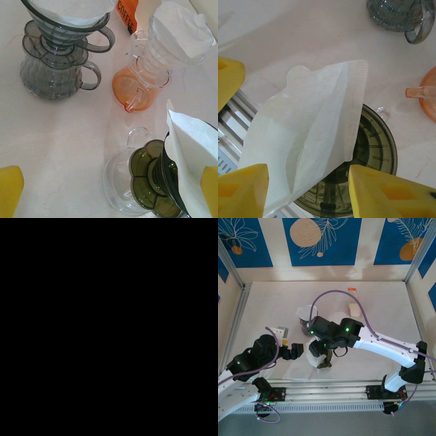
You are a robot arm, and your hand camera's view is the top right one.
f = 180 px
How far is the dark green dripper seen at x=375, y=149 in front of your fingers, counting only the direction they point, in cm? 6 centimetres
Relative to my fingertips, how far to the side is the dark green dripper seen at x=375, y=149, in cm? right 6 centimetres
